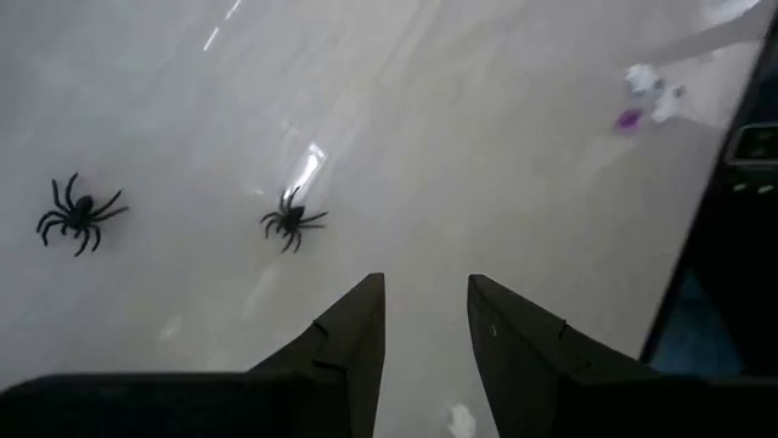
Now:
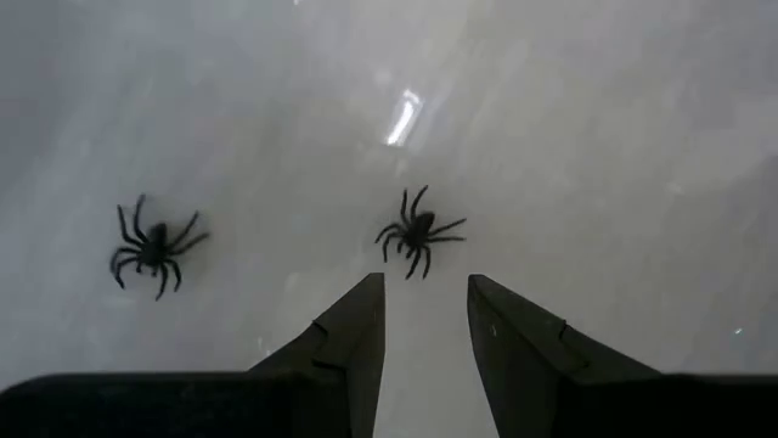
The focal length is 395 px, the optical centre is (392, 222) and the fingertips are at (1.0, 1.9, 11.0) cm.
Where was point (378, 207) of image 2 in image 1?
[262, 200]
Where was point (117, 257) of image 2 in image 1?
[46, 218]
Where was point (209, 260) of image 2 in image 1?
[126, 229]
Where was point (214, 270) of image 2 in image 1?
[129, 236]
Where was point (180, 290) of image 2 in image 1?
[98, 249]
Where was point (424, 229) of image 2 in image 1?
[297, 217]
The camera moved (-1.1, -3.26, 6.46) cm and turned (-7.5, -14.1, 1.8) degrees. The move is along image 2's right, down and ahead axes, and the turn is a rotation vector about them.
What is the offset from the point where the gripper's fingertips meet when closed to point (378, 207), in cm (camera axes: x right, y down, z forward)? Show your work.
In image 1: (262, 200)
Lens distortion: small
With the camera's turn undone = (262, 200) rotated by (7.5, 14.1, -1.8) degrees = (361, 152)
Parallax in y = 152 − 207 = -55 px
Pixels from centre = 152 − 222 = -70 px
Depth = (focal length × move down − pixels from centre × move ahead) ÷ parallax = (395 × (-3.26) − (-70) × 6.46) ÷ (-55) = (-1287.7 − (-452.2)) ÷ (-55) = -835.5 ÷ (-55) = 15.2 cm
Right of the camera = (x − centre x) × depth ÷ focal length = (378 − 392) × 15.2 ÷ 395 = -0.5 cm
Down from the camera = (y − centre y) × depth ÷ focal length = (207 − 222) × 15.2 ÷ 395 = -0.6 cm
Offset = (right, down, depth) − fingertips = (-0.5, -0.6, 15.2) − (1.0, 1.9, 11.0) = (-1.5, -2.5, 4.2) cm
Between the fingers? no
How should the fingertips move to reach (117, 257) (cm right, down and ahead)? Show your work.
In image 1: (46, 218)
Lens distortion: small
With the camera's turn undone = (46, 218) rotated by (7.5, 14.1, -1.8) degrees = (187, 178)
Parallax in y = 178 − 257 = -79 px
Pixels from centre = 178 − 222 = -44 px
Depth = (focal length × move down − pixels from centre × move ahead) ÷ parallax = (395 × (-3.26) − (-44) × 6.46) ÷ (-79) = (-1287.7 − (-284.24)) ÷ (-79) = -1003.46 ÷ (-79) = 12.7 cm
Right of the camera = (x − centre x) × depth ÷ focal length = (117 − 392) × 12.7 ÷ 395 = -8.8 cm
Down from the camera = (y − centre y) × depth ÷ focal length = (257 − 222) × 12.7 ÷ 395 = 1.1 cm
Offset = (right, down, depth) − fingertips = (-8.8, 1.1, 12.7) − (1.0, 1.9, 11.0) = (-9.8, -0.8, 1.7) cm
Between the fingers? no
